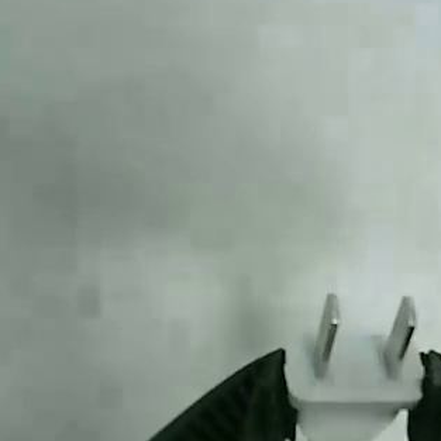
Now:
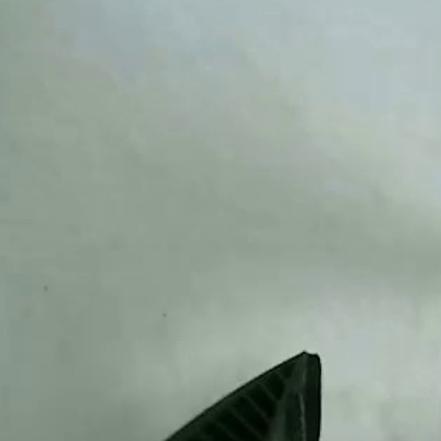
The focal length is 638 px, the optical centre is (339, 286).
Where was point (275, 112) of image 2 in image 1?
out of view
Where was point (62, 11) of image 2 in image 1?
out of view
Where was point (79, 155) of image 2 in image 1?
out of view
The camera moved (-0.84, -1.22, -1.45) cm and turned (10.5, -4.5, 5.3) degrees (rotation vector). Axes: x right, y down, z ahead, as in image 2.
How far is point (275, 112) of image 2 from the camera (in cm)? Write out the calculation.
Same point in image 1: out of view, so can't triangulate
Depth ≈ 15.7 cm
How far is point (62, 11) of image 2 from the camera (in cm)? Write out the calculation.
Same point in image 1: out of view, so can't triangulate
Depth ≈ 15.3 cm
